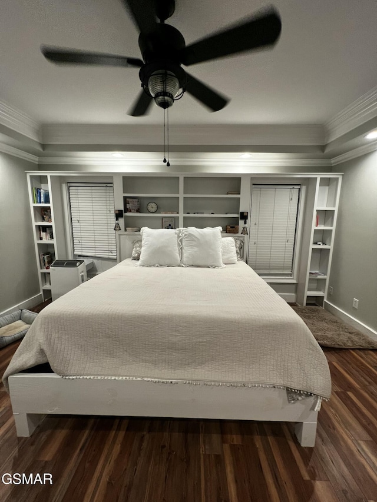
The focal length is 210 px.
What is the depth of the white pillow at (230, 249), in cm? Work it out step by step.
Edge pixels: (227, 237), (230, 264)
Actual size ≈ 36.1 cm
Apparent size = sqrt((230 - 227)^2 + (264 - 237)^2) = 27 px
Distance from the camera = focal length * actual size / apparent size = 210 * 36.1 / 27 = 280.8 cm
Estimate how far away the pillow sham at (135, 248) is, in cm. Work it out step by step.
Edge pixels: (137, 239), (135, 260)
Actual size ≈ 28.6 cm
Apparent size = sqrt((137 - 135)^2 + (260 - 239)^2) = 21 px
Distance from the camera = focal length * actual size / apparent size = 210 * 28.6 / 21 = 286.0 cm
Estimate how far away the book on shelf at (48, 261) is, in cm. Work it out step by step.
Edge pixels: (47, 251), (47, 269)
Actual size ≈ 27.7 cm
Apparent size = 269 - 251 = 18 px
Distance from the camera = focal length * actual size / apparent size = 210 * 27.7 / 18 = 323.2 cm
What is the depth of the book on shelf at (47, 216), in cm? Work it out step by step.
Edge pixels: (46, 207), (47, 222)
Actual size ≈ 23.4 cm
Apparent size = sqrt((47 - 46)^2 + (222 - 207)^2) = 15 px
Distance from the camera = focal length * actual size / apparent size = 210 * 23.4 / 15 = 327.6 cm
